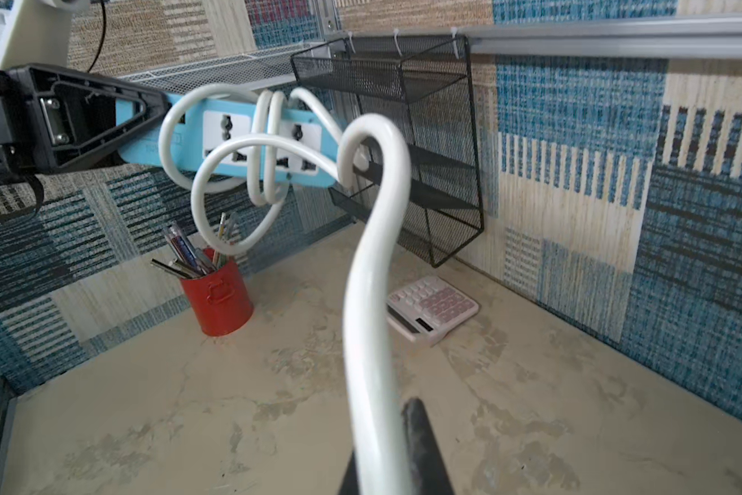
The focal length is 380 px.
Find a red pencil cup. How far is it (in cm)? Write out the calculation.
Location: (218, 296)
Opposite edges: (209, 274), (234, 331)
Apparent size = sqrt((234 - 209)^2 + (331 - 274)^2) = 62 px
Actual size ≈ 10.9 cm
Distance from the camera = focal length * actual size / apparent size = 380 * 10.9 / 62 = 66.8 cm
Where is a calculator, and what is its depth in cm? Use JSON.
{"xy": [428, 305], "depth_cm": 61.7}
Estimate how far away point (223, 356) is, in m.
0.619
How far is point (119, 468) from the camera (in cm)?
48.3
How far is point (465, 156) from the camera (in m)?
0.659
